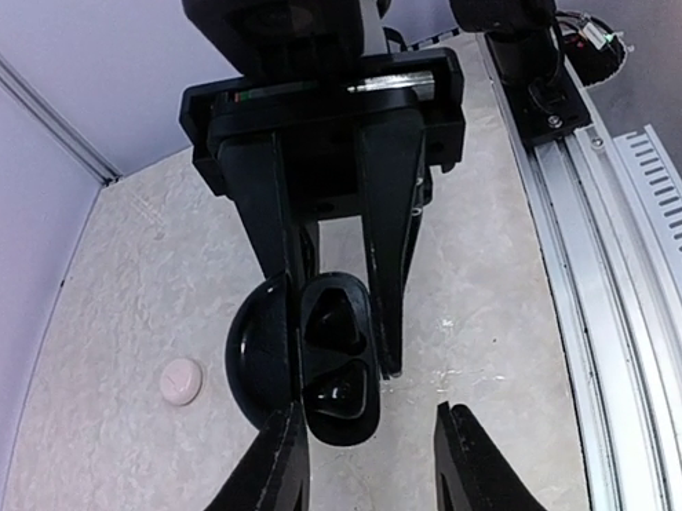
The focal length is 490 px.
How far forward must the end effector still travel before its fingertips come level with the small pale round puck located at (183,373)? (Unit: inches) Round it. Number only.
9
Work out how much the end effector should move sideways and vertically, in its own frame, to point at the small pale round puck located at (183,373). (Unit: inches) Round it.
7 to the left and 10 down
